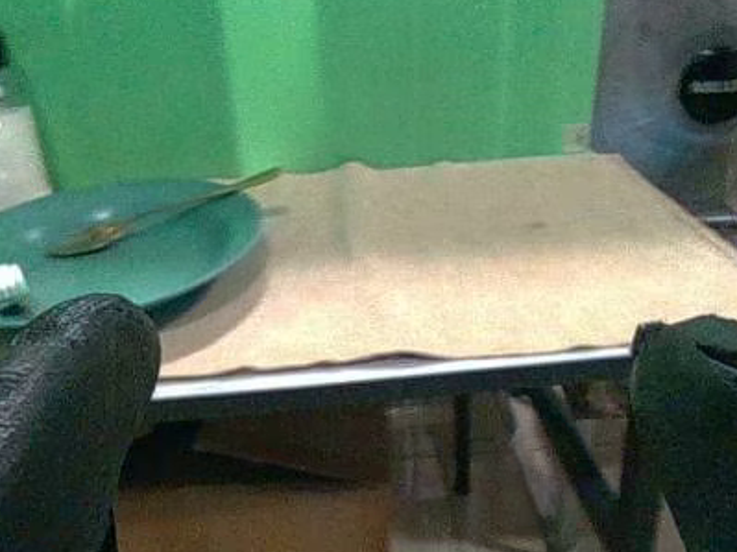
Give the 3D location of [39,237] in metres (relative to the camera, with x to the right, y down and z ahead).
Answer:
(-0.246, -0.029, 0.547)

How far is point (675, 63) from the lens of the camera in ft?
2.998

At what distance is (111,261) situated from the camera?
521 millimetres

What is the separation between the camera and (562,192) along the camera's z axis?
62.5cm

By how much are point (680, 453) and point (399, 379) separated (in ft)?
1.014

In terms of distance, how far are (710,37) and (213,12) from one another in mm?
605

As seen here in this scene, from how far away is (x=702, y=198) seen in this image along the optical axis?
0.997 meters

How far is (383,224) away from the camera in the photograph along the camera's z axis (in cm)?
57.7

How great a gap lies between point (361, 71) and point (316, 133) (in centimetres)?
6.8

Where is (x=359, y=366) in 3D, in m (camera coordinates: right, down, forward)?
(-0.005, 0.049, 0.403)

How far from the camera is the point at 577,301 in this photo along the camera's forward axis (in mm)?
459

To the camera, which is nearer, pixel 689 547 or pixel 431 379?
pixel 689 547

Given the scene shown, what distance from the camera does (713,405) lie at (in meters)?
0.084

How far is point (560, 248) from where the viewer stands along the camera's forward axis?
53.1 centimetres

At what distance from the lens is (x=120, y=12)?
24.16 inches

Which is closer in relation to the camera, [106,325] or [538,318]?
[106,325]

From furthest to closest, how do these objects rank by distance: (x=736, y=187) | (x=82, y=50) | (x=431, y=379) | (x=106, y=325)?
(x=736, y=187)
(x=82, y=50)
(x=431, y=379)
(x=106, y=325)

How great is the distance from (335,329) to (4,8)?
41.6 centimetres

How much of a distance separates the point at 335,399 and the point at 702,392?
0.318m

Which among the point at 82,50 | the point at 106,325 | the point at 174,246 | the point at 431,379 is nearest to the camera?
the point at 106,325

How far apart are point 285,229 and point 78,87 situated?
235 mm

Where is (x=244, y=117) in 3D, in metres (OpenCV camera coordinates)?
(-0.110, -0.141, 0.660)
